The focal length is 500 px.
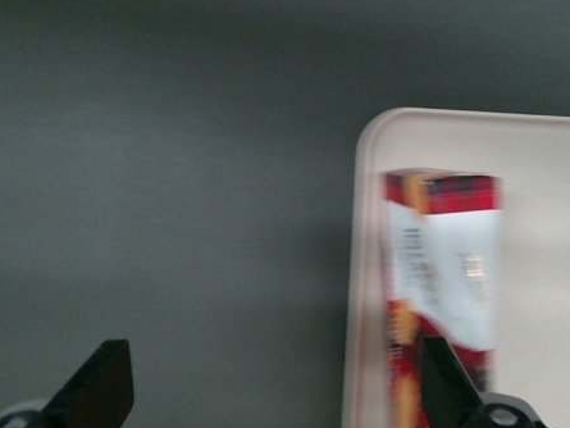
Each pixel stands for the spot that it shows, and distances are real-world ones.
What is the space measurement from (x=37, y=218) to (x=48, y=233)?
0.50 inches

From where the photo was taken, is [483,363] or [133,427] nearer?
[483,363]

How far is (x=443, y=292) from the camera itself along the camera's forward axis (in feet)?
0.85

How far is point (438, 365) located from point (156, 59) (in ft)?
0.95

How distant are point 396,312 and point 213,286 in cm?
13.0

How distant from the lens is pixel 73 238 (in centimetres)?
35.6

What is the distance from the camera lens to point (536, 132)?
348mm

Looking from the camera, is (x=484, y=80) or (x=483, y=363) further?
(x=484, y=80)

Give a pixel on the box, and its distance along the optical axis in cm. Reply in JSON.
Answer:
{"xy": [443, 279], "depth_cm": 25.7}

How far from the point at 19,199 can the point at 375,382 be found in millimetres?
284

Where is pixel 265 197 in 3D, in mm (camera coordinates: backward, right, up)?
(-353, -13, 12)

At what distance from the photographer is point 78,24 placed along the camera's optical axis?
341 millimetres

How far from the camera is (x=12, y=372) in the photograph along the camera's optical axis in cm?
36.6

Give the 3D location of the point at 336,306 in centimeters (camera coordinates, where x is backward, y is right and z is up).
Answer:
(-36.2, 3.7, -6.7)

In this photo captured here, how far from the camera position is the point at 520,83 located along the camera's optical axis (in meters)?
0.34

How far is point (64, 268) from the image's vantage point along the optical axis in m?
0.36

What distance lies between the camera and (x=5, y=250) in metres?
0.36
